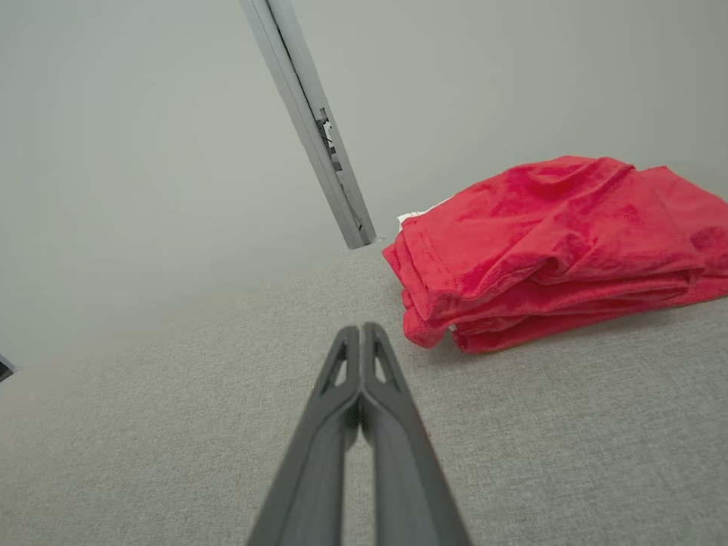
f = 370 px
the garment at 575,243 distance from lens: 22.7 cm.
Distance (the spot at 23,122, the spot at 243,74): 44.0 cm.
